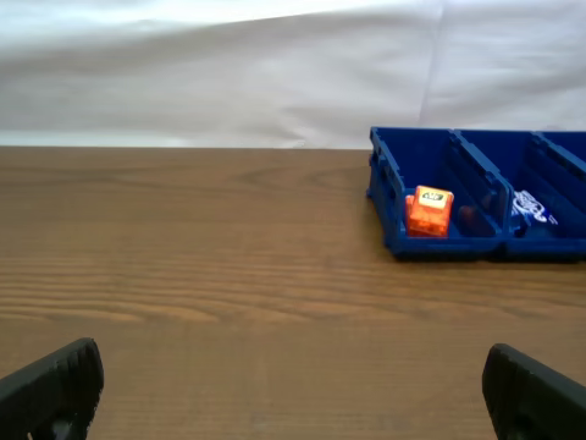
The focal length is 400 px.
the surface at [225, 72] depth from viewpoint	21.3 in
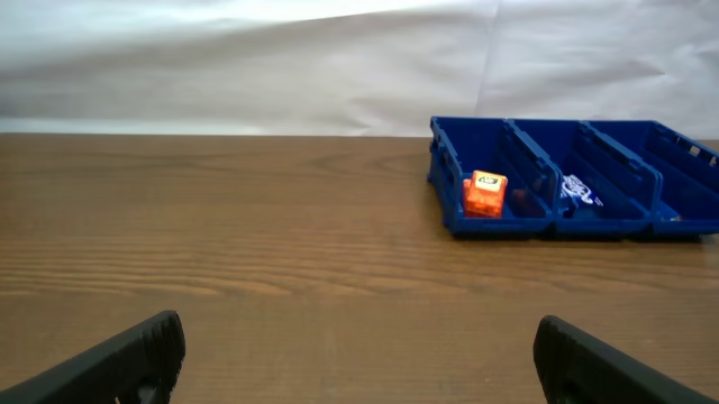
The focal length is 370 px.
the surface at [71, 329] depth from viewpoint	11.2 in
